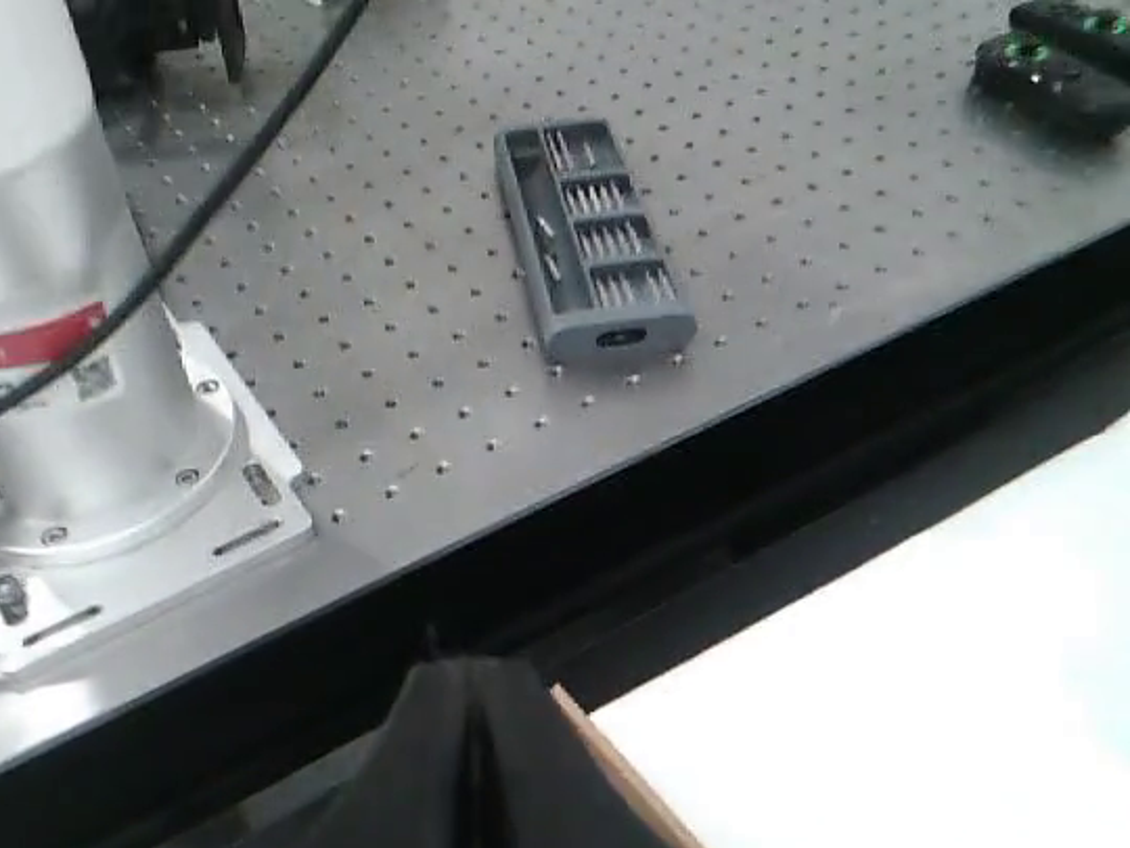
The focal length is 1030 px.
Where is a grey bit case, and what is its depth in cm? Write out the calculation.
Location: (599, 241)
Opposite edges: (519, 261), (650, 225)
Apparent size = sqrt((650 - 519)^2 + (261 - 225)^2) = 136 px
Physical size: about 6.8 cm
Depth = focal length * physical size / apparent size = 1030 * 6.8 / 136 = 51.5 cm
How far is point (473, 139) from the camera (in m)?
0.631
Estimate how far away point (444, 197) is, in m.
0.586
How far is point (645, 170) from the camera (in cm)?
59.3
